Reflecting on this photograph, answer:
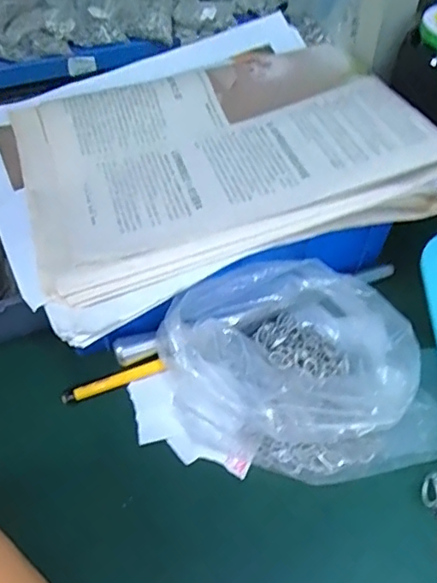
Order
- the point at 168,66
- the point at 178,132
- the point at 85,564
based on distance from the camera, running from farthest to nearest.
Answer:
1. the point at 168,66
2. the point at 178,132
3. the point at 85,564

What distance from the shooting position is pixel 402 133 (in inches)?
15.64

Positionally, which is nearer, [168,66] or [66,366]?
[66,366]

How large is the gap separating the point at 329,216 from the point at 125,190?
14.2 centimetres

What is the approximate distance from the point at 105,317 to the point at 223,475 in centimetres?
14.0

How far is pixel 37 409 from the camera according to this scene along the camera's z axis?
40.6 centimetres

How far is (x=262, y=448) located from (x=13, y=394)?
0.614ft

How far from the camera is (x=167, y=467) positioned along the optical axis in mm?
391

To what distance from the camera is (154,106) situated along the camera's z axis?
45.3 cm

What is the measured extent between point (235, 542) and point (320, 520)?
58 millimetres

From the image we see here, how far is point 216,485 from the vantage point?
0.387 m

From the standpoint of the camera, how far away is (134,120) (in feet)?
1.458

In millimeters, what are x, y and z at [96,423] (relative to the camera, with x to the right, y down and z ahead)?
(-89, 96, 406)

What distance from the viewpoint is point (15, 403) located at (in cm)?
41.1

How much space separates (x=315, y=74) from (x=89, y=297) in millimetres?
260

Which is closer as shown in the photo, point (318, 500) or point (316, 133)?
point (318, 500)

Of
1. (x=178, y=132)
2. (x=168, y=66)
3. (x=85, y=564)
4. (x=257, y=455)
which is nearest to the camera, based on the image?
(x=85, y=564)

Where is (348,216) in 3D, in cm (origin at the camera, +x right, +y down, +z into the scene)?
(8.7, -5.0, 38.4)

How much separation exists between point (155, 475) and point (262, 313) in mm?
144

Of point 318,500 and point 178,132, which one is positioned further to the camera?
point 178,132

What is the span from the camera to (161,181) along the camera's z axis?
40.5 centimetres

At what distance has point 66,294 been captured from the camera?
1.135ft

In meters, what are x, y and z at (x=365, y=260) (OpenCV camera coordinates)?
(0.123, -0.026, 0.482)
